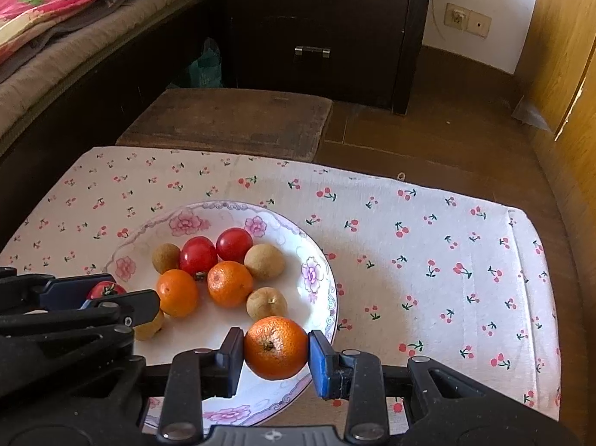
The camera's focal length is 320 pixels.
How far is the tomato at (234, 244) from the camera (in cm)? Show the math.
True span ~ 2.7 cm
Edge pixels: (216, 241), (250, 247)
Span in pixels = sqrt((250 - 216)**2 + (247 - 241)**2) = 35 px
Depth = focal length * true span / span in pixels = 320 * 2.7 / 35 = 24.7 cm
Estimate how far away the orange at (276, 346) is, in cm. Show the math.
True span ~ 2.8 cm
Edge pixels: (276, 316), (276, 379)
Span in pixels = 379 - 316 = 63 px
Depth = focal length * true span / span in pixels = 320 * 2.8 / 63 = 14.2 cm
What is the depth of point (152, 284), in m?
0.26
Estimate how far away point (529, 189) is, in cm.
65.6
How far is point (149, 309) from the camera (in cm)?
16.3
